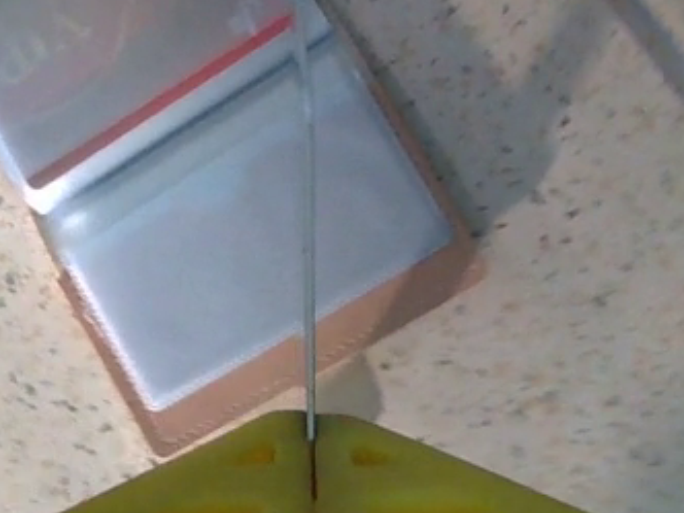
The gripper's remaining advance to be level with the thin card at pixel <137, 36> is 14 centimeters.
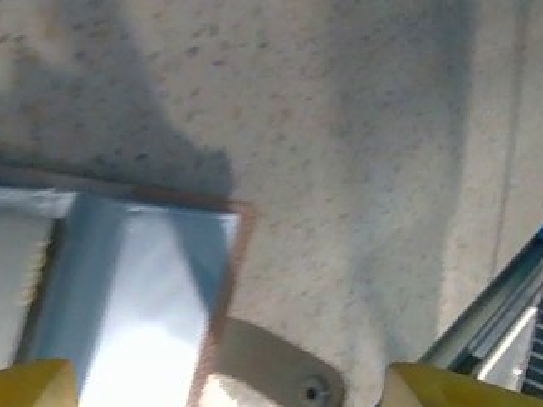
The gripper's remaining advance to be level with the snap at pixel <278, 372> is 9 centimeters.
